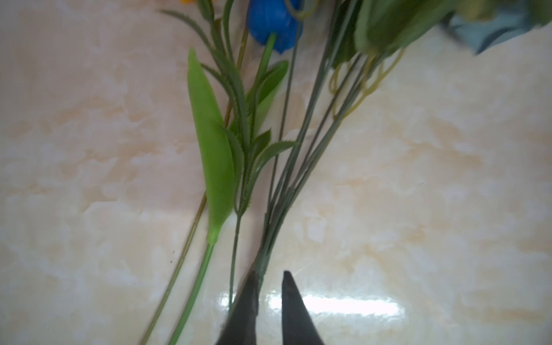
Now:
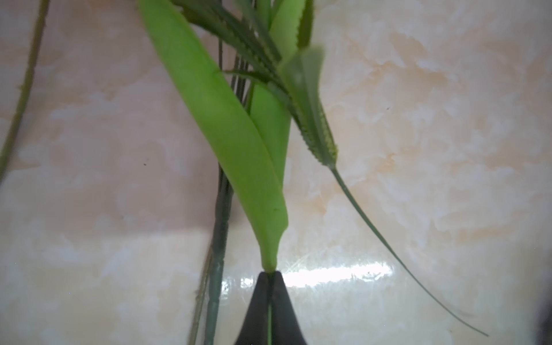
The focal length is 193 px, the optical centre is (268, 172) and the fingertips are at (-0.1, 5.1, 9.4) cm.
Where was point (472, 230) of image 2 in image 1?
[500, 310]
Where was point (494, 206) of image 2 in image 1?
[526, 289]
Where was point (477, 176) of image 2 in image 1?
[507, 257]
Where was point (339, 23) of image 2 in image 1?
[383, 106]
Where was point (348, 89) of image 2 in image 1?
[385, 163]
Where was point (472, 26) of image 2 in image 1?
[511, 115]
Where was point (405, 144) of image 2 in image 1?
[435, 218]
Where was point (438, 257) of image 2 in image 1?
[462, 331]
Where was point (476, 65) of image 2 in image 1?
[513, 151]
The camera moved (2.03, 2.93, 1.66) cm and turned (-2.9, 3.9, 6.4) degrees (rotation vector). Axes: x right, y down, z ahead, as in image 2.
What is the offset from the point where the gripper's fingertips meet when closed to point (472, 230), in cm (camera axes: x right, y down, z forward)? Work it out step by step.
Same point in image 1: (500, 310)
Lens distortion: small, but non-square pixels can throw off triangulation
Depth ≈ 14.7 cm
Right of the camera ≈ 15.6 cm
Down from the camera ≈ 4.1 cm
From the fingertips = (right, down, depth) - fingertips = (15.6, 4.1, 14.7) - (-0.1, 5.1, 9.4) = (15.7, -1.0, 5.3) cm
Is that point where the fingertips would close? no
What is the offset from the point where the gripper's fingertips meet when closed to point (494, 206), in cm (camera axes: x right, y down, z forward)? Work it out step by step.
Same point in image 1: (526, 289)
Lens distortion: small, but non-square pixels can throw off triangulation
Depth ≈ 14.7 cm
Right of the camera ≈ 17.3 cm
Down from the camera ≈ 2.4 cm
From the fingertips = (right, down, depth) - fingertips = (17.3, 2.4, 14.7) - (-0.1, 5.1, 9.4) = (17.4, -2.7, 5.3) cm
Is that point where the fingertips would close? no
